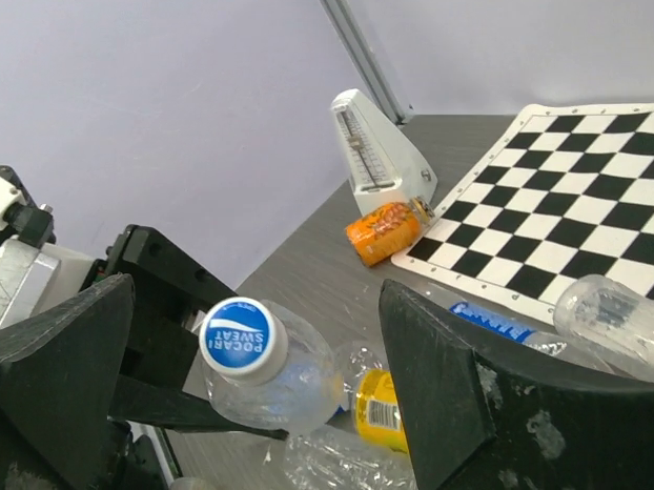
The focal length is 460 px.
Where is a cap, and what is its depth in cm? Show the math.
Pixel: (242, 337)
Endpoints: (210, 309), (276, 375)
Size in the image = √((276 − 210)² + (375 − 309)²) = 93 px
Real size ≈ 3.4 cm
Depth = focal length × real size ÷ size in the image = 460 × 3.4 ÷ 93 = 16.8 cm
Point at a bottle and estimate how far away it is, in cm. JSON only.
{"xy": [273, 380], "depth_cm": 17.8}
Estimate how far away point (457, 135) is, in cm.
75.0
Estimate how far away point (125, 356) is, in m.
0.26
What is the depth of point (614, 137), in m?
0.55
